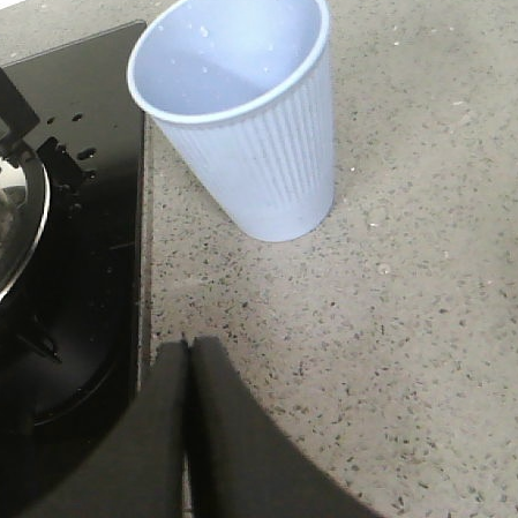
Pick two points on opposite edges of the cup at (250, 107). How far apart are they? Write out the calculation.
True span: about 7.7 cm
Edges: (145, 111), (331, 105)
Span in pixels = sqrt((331 - 145)^2 + (111 - 105)^2) = 186 px
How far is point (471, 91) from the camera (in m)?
0.305
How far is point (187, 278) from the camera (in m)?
0.298
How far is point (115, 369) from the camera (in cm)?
27.7
